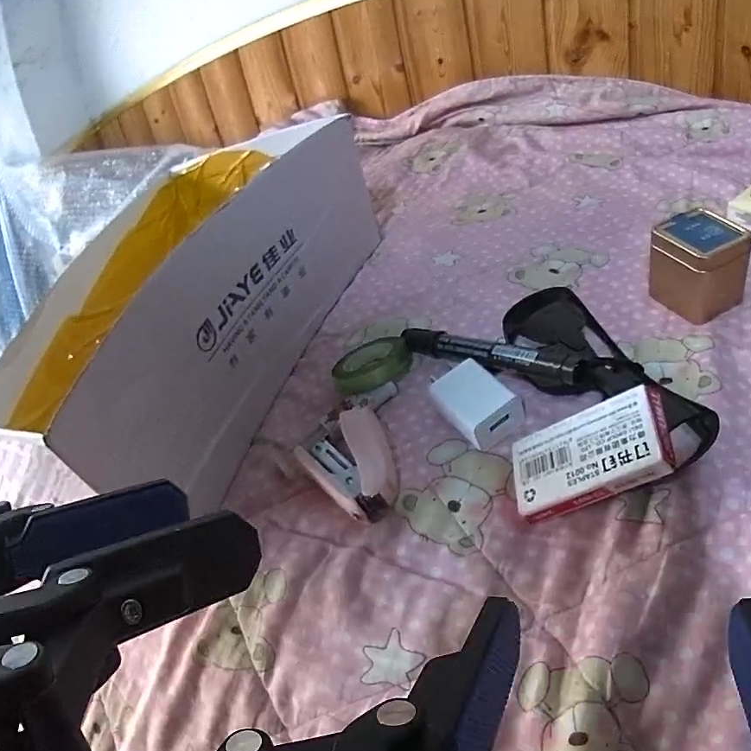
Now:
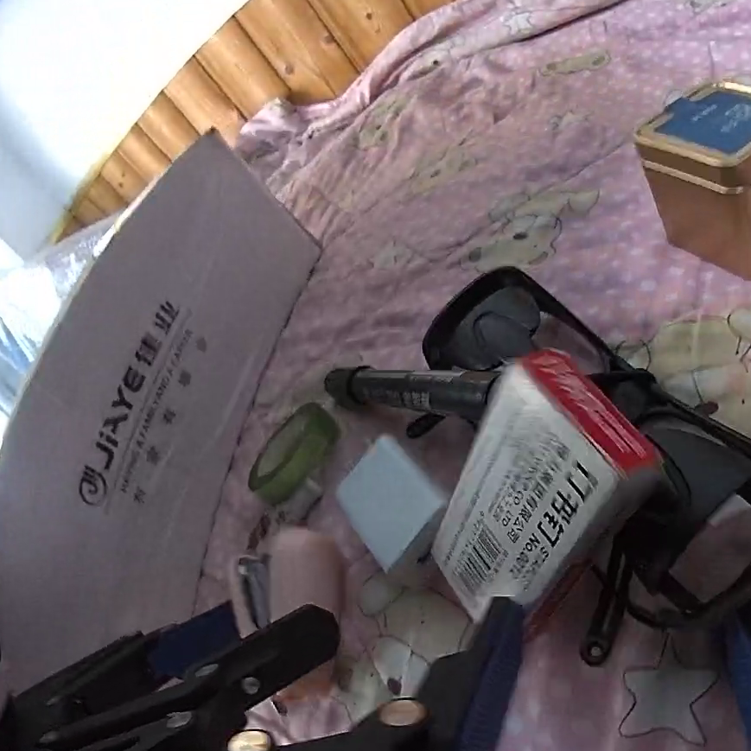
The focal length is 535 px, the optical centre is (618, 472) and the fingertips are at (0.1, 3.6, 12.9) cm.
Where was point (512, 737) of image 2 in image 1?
[540, 533]
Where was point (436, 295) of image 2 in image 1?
[492, 293]
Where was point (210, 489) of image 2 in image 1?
[275, 381]
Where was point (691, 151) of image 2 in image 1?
[683, 246]
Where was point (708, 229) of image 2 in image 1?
[677, 291]
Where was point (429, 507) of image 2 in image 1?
[504, 398]
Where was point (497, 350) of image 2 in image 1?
[552, 333]
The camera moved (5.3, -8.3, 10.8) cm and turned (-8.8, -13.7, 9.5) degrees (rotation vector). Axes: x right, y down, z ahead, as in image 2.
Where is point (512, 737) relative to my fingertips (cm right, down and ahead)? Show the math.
In image 1: (540, 533)
Lens distortion: too large to triangulate
Estimated depth ≈ 13.1 cm
Right of the camera ≈ -2.9 cm
Down from the camera ≈ 7.2 cm
Offset = (right, down, depth) - fingertips = (-2.9, 7.2, 13.1) - (0.1, 3.6, 12.9) = (-3.0, 3.6, 0.2) cm
Between the fingers? no
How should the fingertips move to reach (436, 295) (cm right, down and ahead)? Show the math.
In image 1: (492, 293)
Lens distortion: noticeable, but triangulation still works here
Without the rotation = (492, 293) rotated by (8.8, 13.7, -9.5) degrees = (583, 218)
Parallax in x = 583 - 436 = 147 px
Pixels from centre = 583 - 618 = -35 px
Depth = (focal length * move right - pixels from centre * move ahead) / parallax = (535 * 5.3 - (-35) * 10.8) / 147 = (2835.5 - (-378)) / 147 = 3213.5 / 147 = 21.9 cm
Right of the camera ≈ -8.1 cm
Down from the camera ≈ -7.9 cm
Offset = (right, down, depth) - fingertips = (-8.1, -7.9, 21.9) - (0.1, 3.6, 12.9) = (-8.2, -11.5, 9.0) cm
Between the fingers? no
